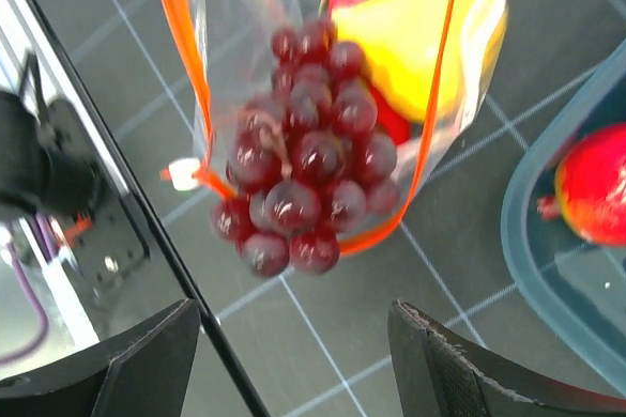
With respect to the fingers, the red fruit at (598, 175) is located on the right.
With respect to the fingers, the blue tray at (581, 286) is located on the right.
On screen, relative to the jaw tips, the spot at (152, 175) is higher.
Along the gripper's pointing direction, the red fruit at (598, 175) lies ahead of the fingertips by 11 cm.
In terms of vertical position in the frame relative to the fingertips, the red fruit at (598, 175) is further up.
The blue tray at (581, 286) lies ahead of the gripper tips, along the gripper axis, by 9 cm.
